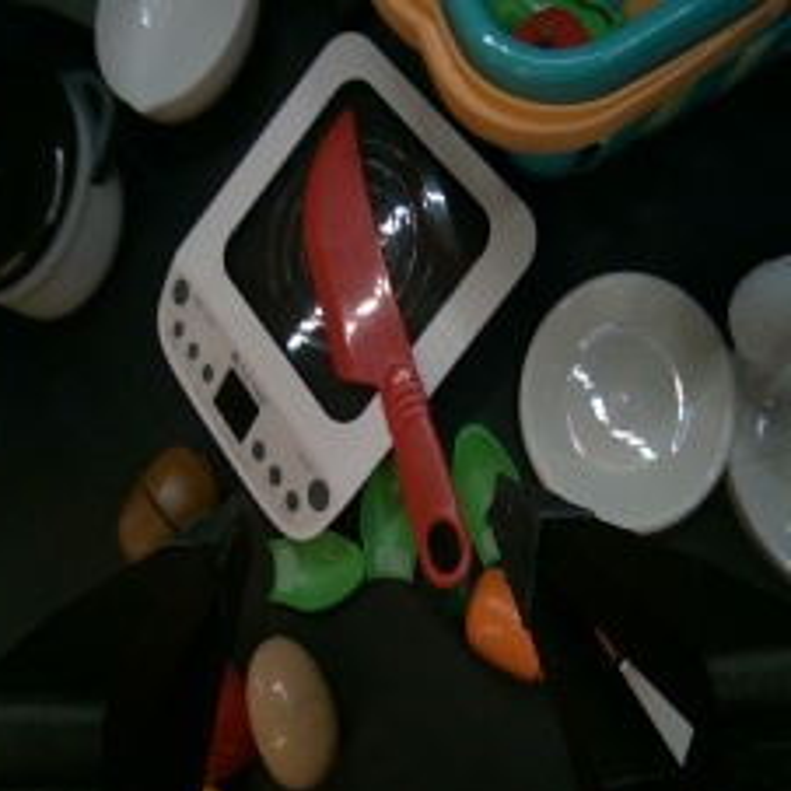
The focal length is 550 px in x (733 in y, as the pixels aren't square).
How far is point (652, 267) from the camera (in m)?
0.282
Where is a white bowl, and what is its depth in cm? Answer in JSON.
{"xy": [624, 386], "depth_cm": 27.3}
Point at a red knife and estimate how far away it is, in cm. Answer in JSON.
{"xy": [425, 474], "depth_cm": 26.3}
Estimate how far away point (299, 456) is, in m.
0.288
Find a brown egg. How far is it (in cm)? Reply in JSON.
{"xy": [292, 719], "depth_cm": 26.6}
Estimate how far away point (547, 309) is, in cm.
29.4
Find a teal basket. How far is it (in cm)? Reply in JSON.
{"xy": [579, 71], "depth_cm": 18.0}
